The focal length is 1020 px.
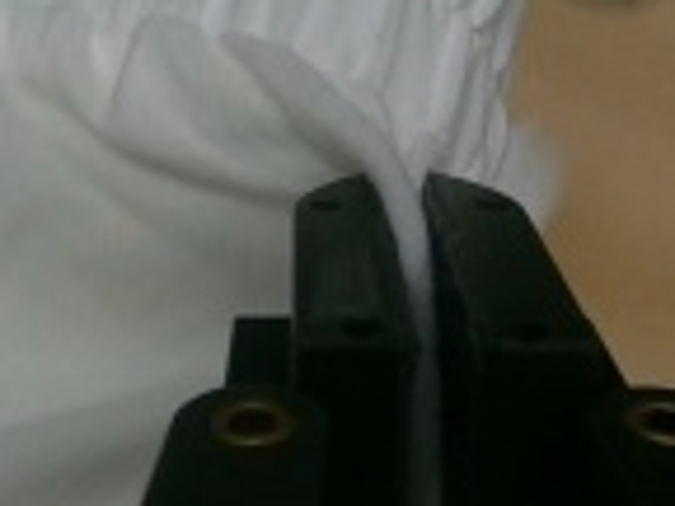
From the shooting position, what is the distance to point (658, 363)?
212mm

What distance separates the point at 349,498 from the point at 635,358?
0.145m

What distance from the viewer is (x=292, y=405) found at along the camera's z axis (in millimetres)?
72

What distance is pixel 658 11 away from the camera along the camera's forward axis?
27.3cm

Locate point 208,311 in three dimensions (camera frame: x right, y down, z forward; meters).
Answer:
(-0.023, 0.010, 0.179)

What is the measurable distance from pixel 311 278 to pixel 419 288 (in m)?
0.011

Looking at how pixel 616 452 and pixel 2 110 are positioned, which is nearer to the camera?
pixel 616 452

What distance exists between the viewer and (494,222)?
0.312 ft

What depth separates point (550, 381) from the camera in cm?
7.5

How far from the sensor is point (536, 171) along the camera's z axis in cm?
23.1

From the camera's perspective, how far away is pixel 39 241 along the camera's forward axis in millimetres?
182

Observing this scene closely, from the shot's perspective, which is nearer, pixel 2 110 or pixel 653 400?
pixel 653 400

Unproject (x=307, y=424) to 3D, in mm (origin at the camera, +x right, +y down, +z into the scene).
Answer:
(-2, 12, 70)

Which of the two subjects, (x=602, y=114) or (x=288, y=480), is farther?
(x=602, y=114)

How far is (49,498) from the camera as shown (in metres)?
0.163

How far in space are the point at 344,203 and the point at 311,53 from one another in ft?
0.283

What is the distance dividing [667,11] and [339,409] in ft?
0.750

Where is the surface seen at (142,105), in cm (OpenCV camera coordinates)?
(-3.5, -2.7, 18.2)

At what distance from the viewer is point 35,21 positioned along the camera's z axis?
7.74 inches
